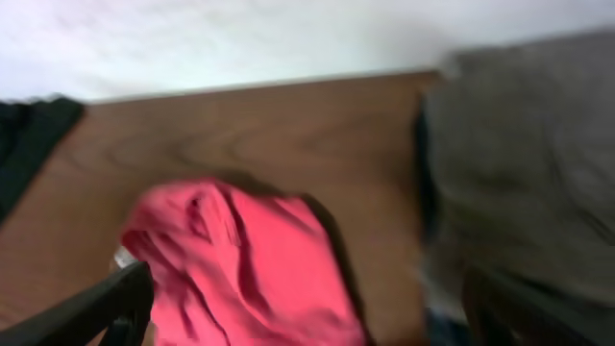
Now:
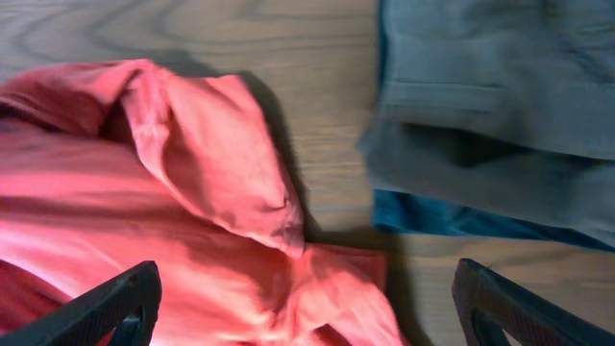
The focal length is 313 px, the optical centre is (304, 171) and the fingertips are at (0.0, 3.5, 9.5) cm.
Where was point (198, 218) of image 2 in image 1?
[267, 328]
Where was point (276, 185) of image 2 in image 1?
[340, 300]
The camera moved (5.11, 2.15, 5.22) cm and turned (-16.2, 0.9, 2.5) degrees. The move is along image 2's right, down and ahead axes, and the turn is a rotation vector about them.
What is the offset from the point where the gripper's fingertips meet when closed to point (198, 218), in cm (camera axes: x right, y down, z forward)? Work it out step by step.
Match in image 1: (267, 328)
Lens distortion: small
With the camera's turn undone = (267, 328) rotated by (16.2, -0.9, -2.5) degrees = (270, 230)
Parallax in x = 270 - 198 = 72 px
Pixels from centre = 270 - 304 = -34 px
Depth = (focal length * move right - pixels from centre * move ahead) / parallax = (313 * 5.11 - (-34) * 5.22) / 72 = (1599.43 - (-177.48)) / 72 = 1776.91 / 72 = 24.7 cm
Right of the camera = (x - centre x) * depth / focal length = (198 - 304) * 24.7 / 313 = -8.4 cm
Down from the camera = (y - centre y) * depth / focal length = (218 - 171) * 24.7 / 313 = 3.7 cm
From the fingertips = (right, down, depth) - fingertips = (-8.4, 3.7, 24.7) - (0.0, 3.5, 9.5) = (-8.4, 0.2, 15.2) cm
Would closing now pinch that exact spot? no
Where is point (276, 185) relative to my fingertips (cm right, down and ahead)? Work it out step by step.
Match in image 1: (340, 300)
Lens distortion: small
With the camera's turn undone = (340, 300) rotated by (16.2, -0.9, -2.5) degrees = (336, 203)
Parallax in x = 336 - 276 = 60 px
Pixels from centre = 336 - 304 = 32 px
Depth = (focal length * move right - pixels from centre * move ahead) / parallax = (313 * 5.11 - 32 * 5.22) / 60 = (1599.43 - 167.04) / 60 = 1432.39 / 60 = 23.9 cm
Right of the camera = (x - centre x) * depth / focal length = (276 - 304) * 23.9 / 313 = -2.1 cm
Down from the camera = (y - centre y) * depth / focal length = (185 - 171) * 23.9 / 313 = 1.1 cm
From the fingertips = (right, down, depth) - fingertips = (-2.1, 1.1, 23.9) - (0.0, 3.5, 9.5) = (-2.1, -2.4, 14.4) cm
Would closing now pinch that exact spot? no
